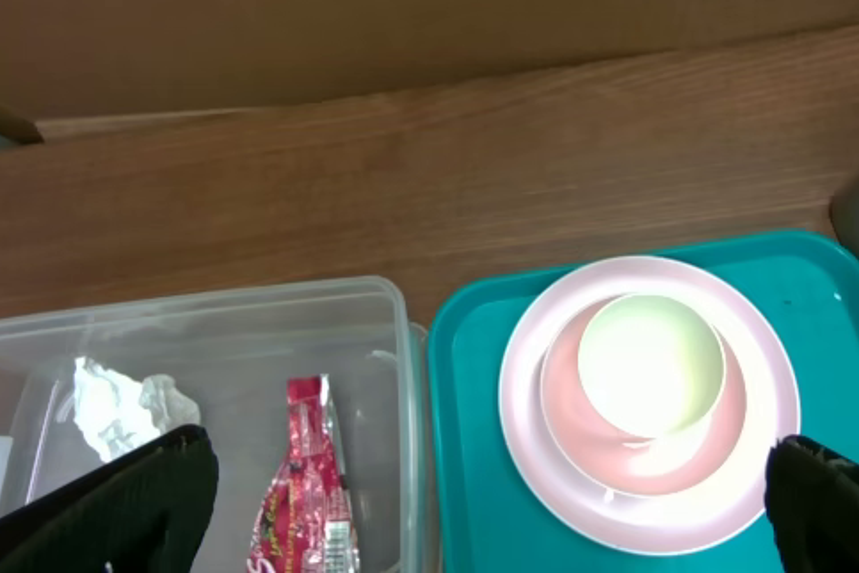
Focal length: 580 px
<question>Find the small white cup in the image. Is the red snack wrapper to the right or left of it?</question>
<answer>left</answer>
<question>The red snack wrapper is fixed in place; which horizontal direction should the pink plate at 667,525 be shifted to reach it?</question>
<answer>left</answer>
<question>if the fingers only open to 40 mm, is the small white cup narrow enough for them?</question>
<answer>no</answer>
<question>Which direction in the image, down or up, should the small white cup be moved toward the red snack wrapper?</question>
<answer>down</answer>
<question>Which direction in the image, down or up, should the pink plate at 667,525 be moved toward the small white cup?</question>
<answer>up</answer>
